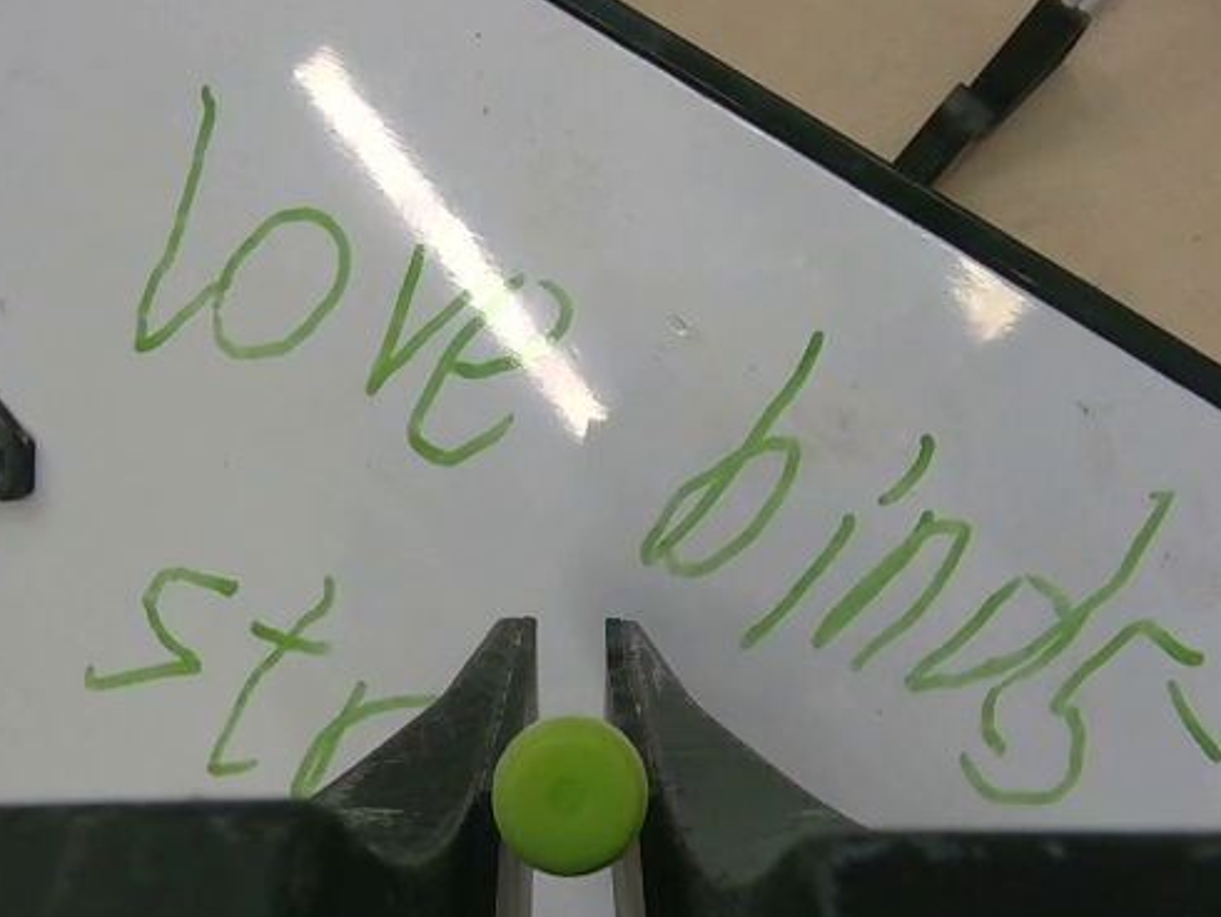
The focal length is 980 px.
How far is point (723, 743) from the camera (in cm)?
9.8
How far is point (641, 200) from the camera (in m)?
0.168
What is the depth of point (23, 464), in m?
0.193
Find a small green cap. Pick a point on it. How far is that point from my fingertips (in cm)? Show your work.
Where the fingertips would meet: at (573, 642), depth ~ 14.9 cm
Small green cap: at (571, 776), depth ~ 8.7 cm
Forward = object depth - fingertip depth = 8.7 - 14.9 = -6.2 cm
Right of the fingertips ~ 0.0 cm
Down from the fingertips ~ 0.4 cm
Straight-line distance = sqrt(forward**2 + right**2 + down**2) = sqrt((-6.2)**2 + 0.0**2 + 0.4**2) = 6.2 cm
